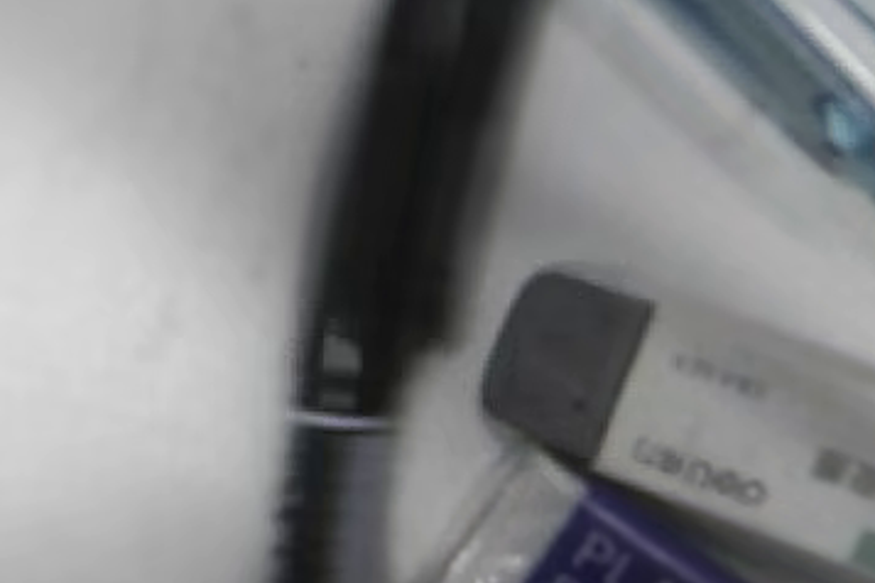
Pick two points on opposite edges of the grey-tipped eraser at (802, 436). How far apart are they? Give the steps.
Actual span ≈ 1.7 cm
Endpoints: (764, 536), (835, 353)
Span in the image = √((835 - 764)² + (536 - 353)²) = 196 px
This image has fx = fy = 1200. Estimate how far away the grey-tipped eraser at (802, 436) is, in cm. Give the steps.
Distance = focal length · actual span / span in the image = 1200 · 1.7 / 196 = 10.4 cm
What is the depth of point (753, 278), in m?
0.110
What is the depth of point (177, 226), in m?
0.112
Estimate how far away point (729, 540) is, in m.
0.107
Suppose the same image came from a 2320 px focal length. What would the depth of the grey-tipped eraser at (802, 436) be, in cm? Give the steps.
Distance = focal length · actual span / span in the image = 2320 · 1.7 / 196 = 20.1 cm
